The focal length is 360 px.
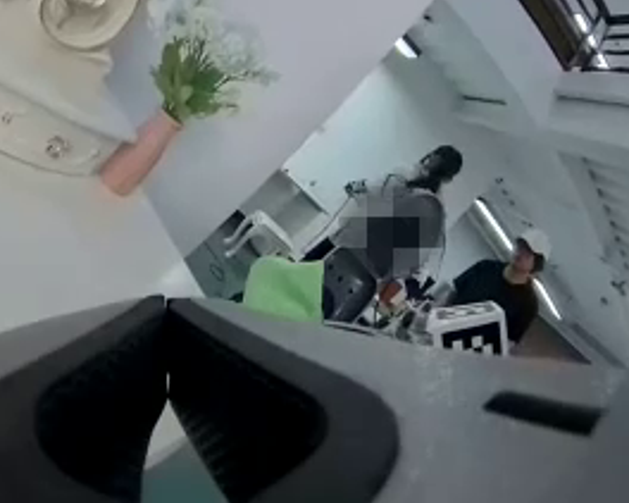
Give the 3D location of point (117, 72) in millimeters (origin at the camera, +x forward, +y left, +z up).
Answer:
(387, 251, 232)

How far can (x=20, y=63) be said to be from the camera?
0.237 m

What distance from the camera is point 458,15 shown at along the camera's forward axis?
2133 mm

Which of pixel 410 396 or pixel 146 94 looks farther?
pixel 146 94

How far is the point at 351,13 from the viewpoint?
0.626m

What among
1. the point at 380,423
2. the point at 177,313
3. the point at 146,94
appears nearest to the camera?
the point at 380,423

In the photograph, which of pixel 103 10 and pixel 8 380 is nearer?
pixel 8 380

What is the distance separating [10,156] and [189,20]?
24.4 centimetres

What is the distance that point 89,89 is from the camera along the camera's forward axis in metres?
0.348

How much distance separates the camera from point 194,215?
741 mm

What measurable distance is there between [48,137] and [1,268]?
0.502 feet

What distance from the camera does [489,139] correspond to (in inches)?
152.53

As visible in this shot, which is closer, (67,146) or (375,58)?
(67,146)

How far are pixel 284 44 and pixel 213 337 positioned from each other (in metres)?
0.646

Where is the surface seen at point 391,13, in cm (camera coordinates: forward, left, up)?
(67.0, -19.5, 46.1)

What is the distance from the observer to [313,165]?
335.3 centimetres

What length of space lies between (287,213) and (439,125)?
1786mm

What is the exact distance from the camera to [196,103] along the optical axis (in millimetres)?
380

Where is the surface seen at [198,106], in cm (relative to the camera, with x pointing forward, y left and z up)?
(38.2, 12.7, 16.6)

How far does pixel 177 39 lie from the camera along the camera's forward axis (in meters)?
0.344

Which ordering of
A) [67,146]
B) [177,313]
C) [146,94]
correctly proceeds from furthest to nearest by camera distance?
[146,94]
[67,146]
[177,313]

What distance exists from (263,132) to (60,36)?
0.448 m

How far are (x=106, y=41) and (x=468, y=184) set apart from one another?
420.4cm
